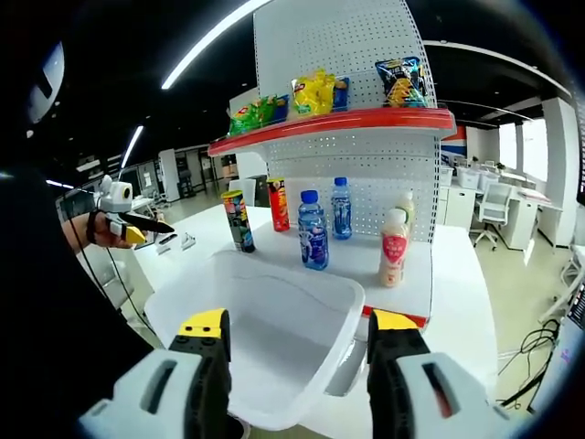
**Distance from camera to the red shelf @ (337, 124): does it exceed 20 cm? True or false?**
true

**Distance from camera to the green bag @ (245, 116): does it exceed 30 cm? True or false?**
true

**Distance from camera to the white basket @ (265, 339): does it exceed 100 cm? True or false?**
false

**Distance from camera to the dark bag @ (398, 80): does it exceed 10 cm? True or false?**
true

